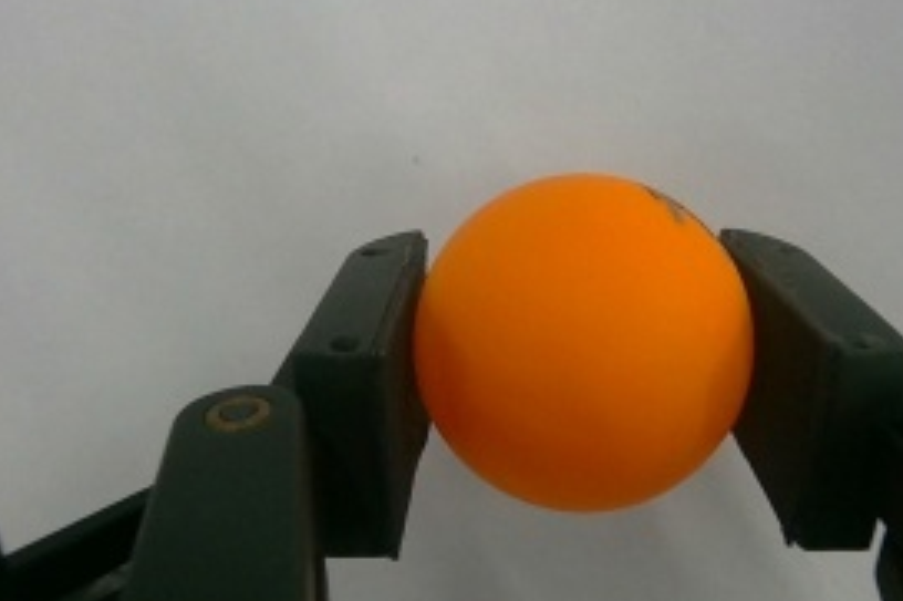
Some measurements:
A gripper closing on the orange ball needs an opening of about 4.2 centimeters.
